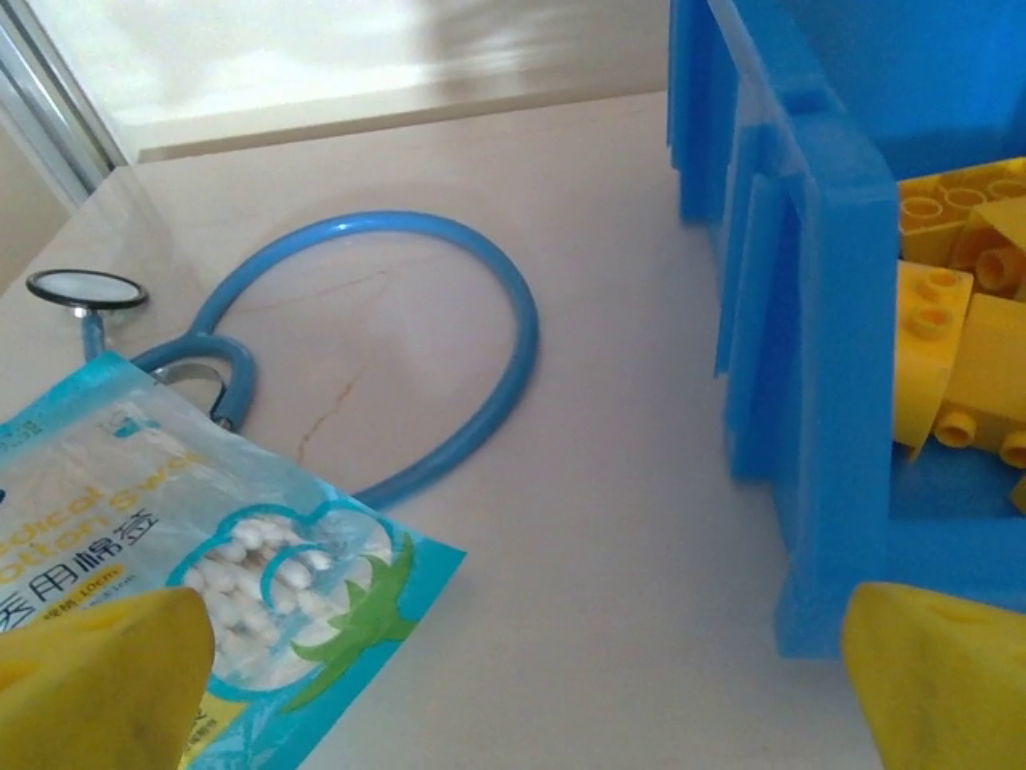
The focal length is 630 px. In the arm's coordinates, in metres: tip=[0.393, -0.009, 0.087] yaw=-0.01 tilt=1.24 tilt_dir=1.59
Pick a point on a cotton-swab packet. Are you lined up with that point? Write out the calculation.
Cotton-swab packet: pixel (209, 547)
Where the gripper would land if lowered vertically: (562, 761)
Gap right in the picture ≈ -0.088 m
Gap up in the picture ≈ 0.046 m
Picture right, in the arm's axes = (cos(yaw), sin(yaw)) = (cos(-0.01), sin(-0.01)) = (1.000, -0.010)
Picture up, in the arm's axes = (-sin(yaw), cos(yaw)) = (0.010, 1.000)
Move = gap right · picture right + gap up · picture up = -0.088 · (1.000, -0.010) + 0.046 · (0.010, 1.000) = (-0.088, 0.047) m
Goal = tip + move = (0.393, -0.009) + (-0.088, 0.047) = (0.305, 0.038) m
Distance to move = √((-0.088)² + 0.047²) = 0.100 m
Lined up (within 0.02 m)? 0.100 ≥ 0.02, so no
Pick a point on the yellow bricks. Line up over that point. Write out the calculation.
Yellow bricks: pixel (959, 321)
Where the gripper would land if lowered vertically: (562, 761)
Gap right in the picture ≈ 0.113 m
Gap up in the picture ≈ 0.085 m
Picture right, in the arm's axes = (cos(yaw), sin(yaw)) = (cos(-0.01), sin(-0.01)) = (1.000, -0.010)
Picture up, in the arm's axes = (-sin(yaw), cos(yaw)) = (0.010, 1.000)
Move = gap right · picture right + gap up · picture up = 0.113 · (1.000, -0.010) + 0.085 · (0.010, 1.000) = (0.114, 0.084) m
Goal = tip + move = (0.393, -0.009) + (0.114, 0.084) = (0.507, 0.075) m
Distance to move = √(0.114² + 0.084²) = 0.142 m
Lined up to begin with (within 0.02 m)? 0.142 ≥ 0.02, so no
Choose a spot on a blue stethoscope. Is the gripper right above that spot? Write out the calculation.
Blue stethoscope: pixel (525, 307)
Where the gripper would land if lowered vertically: (562, 761)
Gap right in the picture ≈ -0.005 m
Gap up in the picture ≈ 0.157 m
Picture right, in the arm's axes = (cos(yaw), sin(yaw)) = (cos(-0.01), sin(-0.01)) = (1.000, -0.010)
Picture up, in the arm's axes = (-sin(yaw), cos(yaw)) = (0.010, 1.000)
Move = gap right · picture right + gap up · picture up = -0.005 · (1.000, -0.010) + 0.157 · (0.010, 1.000) = (-0.003, 0.157) m
Goal = tip + move = (0.393, -0.009) + (-0.003, 0.157) = (0.390, 0.148) m
Distance to move = √((-0.003)² + 0.157²) = 0.157 m
Lined up (within 0.02 m)? 0.157 ≥ 0.02, so no
